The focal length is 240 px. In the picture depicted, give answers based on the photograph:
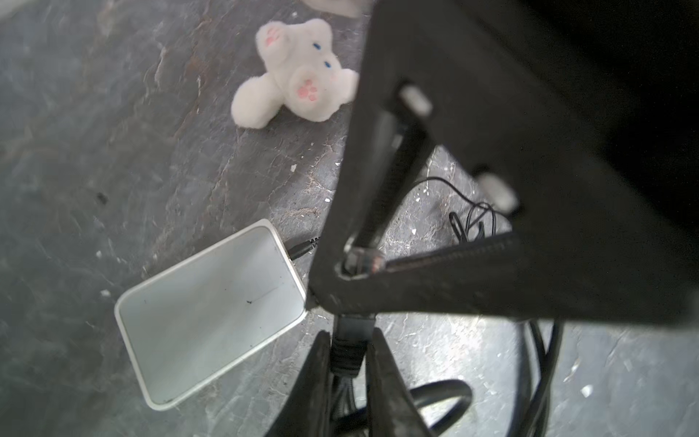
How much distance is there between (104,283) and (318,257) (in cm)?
18.8

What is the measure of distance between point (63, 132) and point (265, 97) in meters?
0.16

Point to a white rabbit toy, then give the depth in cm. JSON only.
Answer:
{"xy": [299, 72], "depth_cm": 17.9}

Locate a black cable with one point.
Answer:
(348, 351)

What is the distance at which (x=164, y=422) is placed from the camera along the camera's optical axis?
0.514 feet

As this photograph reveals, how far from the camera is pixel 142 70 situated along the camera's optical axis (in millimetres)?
208

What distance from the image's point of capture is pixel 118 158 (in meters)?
0.19

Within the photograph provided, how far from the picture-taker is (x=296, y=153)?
20.9 centimetres

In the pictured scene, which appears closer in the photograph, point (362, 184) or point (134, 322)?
point (362, 184)

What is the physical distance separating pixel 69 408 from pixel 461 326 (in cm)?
26.8

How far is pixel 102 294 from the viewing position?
16.8 centimetres

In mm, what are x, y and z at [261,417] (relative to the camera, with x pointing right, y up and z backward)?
(-58, -132, -163)

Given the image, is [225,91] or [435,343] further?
[225,91]

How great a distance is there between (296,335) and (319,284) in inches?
4.72

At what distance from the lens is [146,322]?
14.9cm

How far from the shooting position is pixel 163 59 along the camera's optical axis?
213 millimetres

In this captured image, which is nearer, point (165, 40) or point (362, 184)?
point (362, 184)

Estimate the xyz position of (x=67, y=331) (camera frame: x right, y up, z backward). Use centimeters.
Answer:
(-18.5, -7.7, -16.1)

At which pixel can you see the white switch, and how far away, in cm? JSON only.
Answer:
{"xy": [211, 314], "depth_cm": 15.4}

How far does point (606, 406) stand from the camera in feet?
0.63
